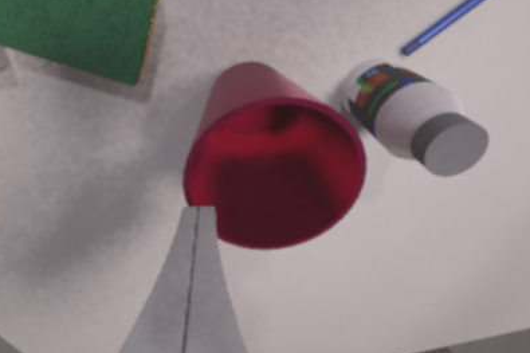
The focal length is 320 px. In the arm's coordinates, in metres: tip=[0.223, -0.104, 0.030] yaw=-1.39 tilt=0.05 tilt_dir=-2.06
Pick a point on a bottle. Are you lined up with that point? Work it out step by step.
Bottle: pixel (413, 117)
Where the gripper would land: (199, 201)
Offset right in the image ≈ 0.111 m
Offset up in the image ≈ 0.035 m
Image right, in the arm's axes = (cos(yaw), sin(yaw)) = (cos(-1.39), sin(-1.39)) = (0.180, -0.984)
Image up, in the arm's axes = (-sin(yaw), cos(yaw)) = (0.984, 0.180)
Move = offset right × image right + offset up × image up = 0.111 × (0.180, -0.984) + 0.035 × (0.984, 0.180) = (0.054, -0.103) m
New position = tip + move = (0.223, -0.104) + (0.054, -0.103) = (0.277, -0.207) m
Distance to move = √(0.054² + (-0.103)²) = 0.116 m
Lined up (within 0.02 m)? 0.116 ≥ 0.02, so no
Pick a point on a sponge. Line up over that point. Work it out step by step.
Sponge: pixel (66, 7)
Where the gripper would land: (199, 201)
Offset right in the image ≈ -0.075 m
Offset up in the image ≈ 0.082 m
Image right, in the arm's axes = (cos(yaw), sin(yaw)) = (cos(-1.39), sin(-1.39)) = (0.180, -0.984)
Image up, in the arm's axes = (-sin(yaw), cos(yaw)) = (0.984, 0.180)
Move = offset right × image right + offset up × image up = -0.075 × (0.180, -0.984) + 0.082 × (0.984, 0.180) = (0.067, 0.089) m
New position = tip + move = (0.223, -0.104) + (0.067, 0.089) = (0.290, -0.015) m
Distance to move = √(0.067² + 0.089²) = 0.111 m
Already lined up (within 0.02 m)? 0.111 ≥ 0.02, so no
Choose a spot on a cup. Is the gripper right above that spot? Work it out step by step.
Cup: pixel (271, 160)
Where the gripper would land: (199, 201)
Offset right in the image ≈ 0.047 m
Offset up in the image ≈ -0.013 m (as if seen from straight overhead; perspective puts the point's pixel above the landing spot)
Image right, in the arm's axes = (cos(yaw), sin(yaw)) = (cos(-1.39), sin(-1.39)) = (0.180, -0.984)
Image up, in the arm's axes = (-sin(yaw), cos(yaw)) = (0.984, 0.180)
Move = offset right × image right + offset up × image up = 0.047 × (0.180, -0.984) + (-0.013) × (0.984, 0.180) = (-0.004, -0.049) m
New position = tip + move = (0.223, -0.104) + (-0.004, -0.049) = (0.219, -0.153) m
Distance to move = √((-0.004)² + (-0.049)²) = 0.049 m
Lined up (within 0.02 m)? 0.049 ≥ 0.02, so no
